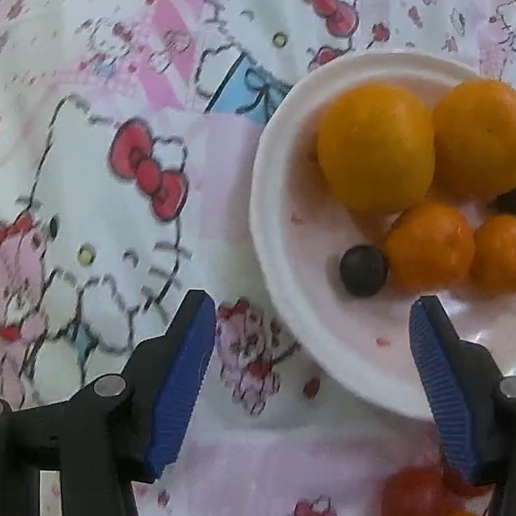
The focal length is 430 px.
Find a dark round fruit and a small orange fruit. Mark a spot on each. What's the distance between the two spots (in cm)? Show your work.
Dark round fruit: at (364, 270), depth ≈ 19.2 cm
Small orange fruit: at (376, 153), depth ≈ 18.0 cm
Difference in the image plane ≈ 5.2 cm
Depth difference = 19.2 - 18.0 = 1.2 cm
Straight-line distance = √(difference in the image plane² + depth difference²) = √(5.2² + 1.2²) = 5.3 cm
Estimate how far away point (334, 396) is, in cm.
18.4
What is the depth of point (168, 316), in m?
0.17
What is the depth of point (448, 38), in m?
0.26
